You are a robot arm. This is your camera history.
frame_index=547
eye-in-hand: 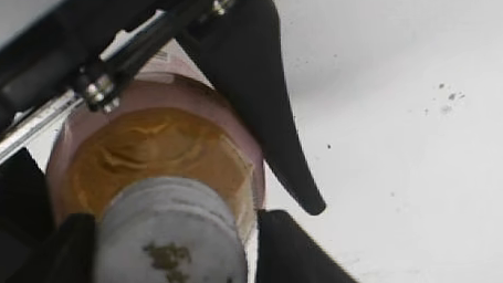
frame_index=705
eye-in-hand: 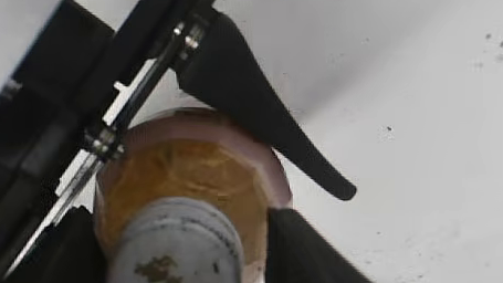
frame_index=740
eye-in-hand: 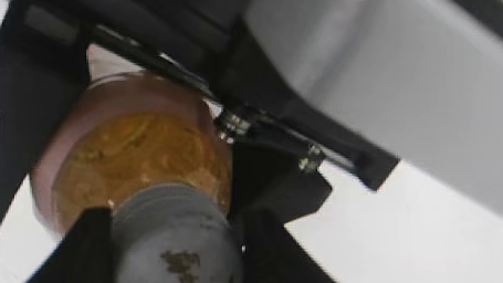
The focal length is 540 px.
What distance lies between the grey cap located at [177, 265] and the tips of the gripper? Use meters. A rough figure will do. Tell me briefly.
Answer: Measured at the fingertips, my distance to the grey cap located at [177, 265] is 0.01m.
